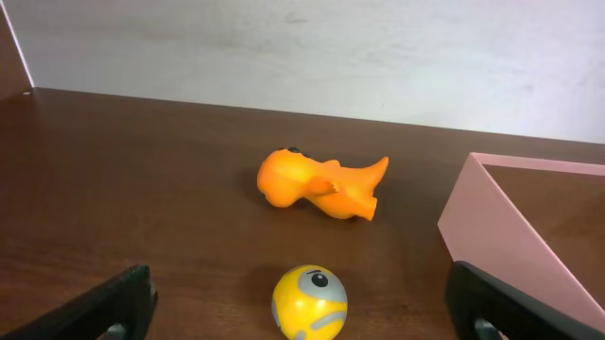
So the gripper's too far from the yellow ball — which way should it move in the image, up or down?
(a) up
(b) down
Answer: b
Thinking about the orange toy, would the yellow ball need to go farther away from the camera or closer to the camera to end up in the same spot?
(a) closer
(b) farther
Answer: b
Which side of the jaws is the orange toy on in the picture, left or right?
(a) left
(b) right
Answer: b
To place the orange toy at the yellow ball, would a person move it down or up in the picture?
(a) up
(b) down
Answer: b
